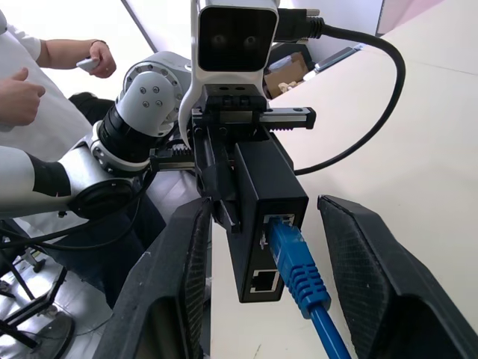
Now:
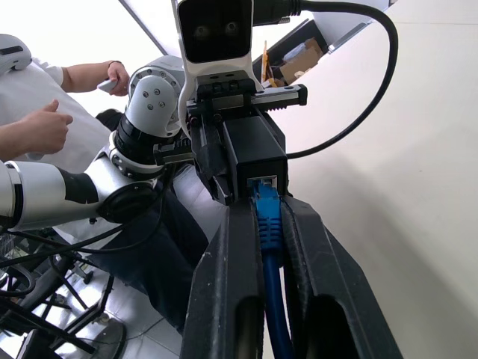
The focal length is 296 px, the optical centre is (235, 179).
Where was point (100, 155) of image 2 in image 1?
[79, 145]
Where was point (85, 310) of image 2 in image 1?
[31, 300]
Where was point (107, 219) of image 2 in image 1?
[77, 214]
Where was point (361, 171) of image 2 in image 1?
[345, 196]
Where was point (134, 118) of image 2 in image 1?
[126, 113]
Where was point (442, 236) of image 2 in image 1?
hidden
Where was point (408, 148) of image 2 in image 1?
[391, 180]
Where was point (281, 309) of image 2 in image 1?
on the gripper
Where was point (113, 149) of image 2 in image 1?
[96, 140]
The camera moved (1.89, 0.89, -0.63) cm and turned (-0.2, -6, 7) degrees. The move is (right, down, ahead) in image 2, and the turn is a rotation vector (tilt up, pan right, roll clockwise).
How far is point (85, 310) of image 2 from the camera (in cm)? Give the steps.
Same point in image 1: (31, 300)
Lens distortion: small
With the camera's turn undone = (31, 300) rotated by (0.2, 6, -7) degrees = (89, 312)
Parallax in x = 89 - 85 = 4 px, too small to triangulate
Estimated depth ≈ 135.5 cm
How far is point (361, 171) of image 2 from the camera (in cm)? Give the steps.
Same point in image 1: (345, 196)
Lens distortion: small
With the camera's turn undone = (345, 196) rotated by (0.2, 6, -7) degrees = (383, 180)
Parallax in x = 383 - 361 = 22 px
Pixels from centre = 383 - 235 = 148 px
Depth = (focal length * move right - pixels from centre * move ahead) / parallax = (296 * 1.89 - 148 * (-0.63)) / 22 = (559.44 - (-93.24)) / 22 = 652.68 / 22 = 29.7 cm
